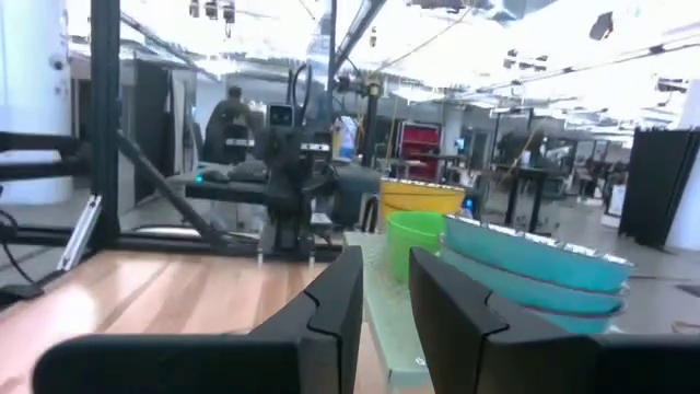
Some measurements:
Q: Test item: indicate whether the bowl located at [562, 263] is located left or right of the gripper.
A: Right
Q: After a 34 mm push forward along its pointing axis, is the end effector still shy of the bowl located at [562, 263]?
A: Yep
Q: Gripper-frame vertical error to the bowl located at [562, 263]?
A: 49 mm down
